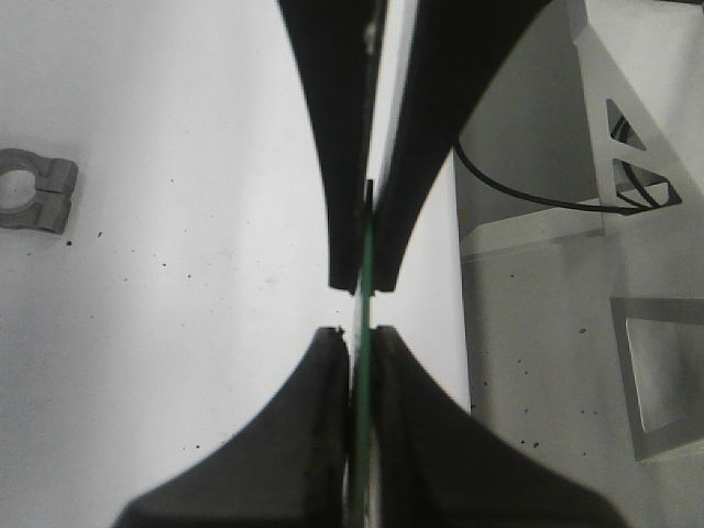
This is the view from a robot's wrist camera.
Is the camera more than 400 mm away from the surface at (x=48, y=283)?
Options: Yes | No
No
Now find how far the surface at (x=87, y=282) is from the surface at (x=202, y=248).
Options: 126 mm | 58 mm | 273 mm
58 mm
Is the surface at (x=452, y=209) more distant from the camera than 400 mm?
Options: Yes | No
No
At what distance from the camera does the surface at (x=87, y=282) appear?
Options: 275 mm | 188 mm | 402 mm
275 mm
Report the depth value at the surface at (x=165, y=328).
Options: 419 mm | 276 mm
276 mm
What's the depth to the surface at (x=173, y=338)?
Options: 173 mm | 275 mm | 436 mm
275 mm
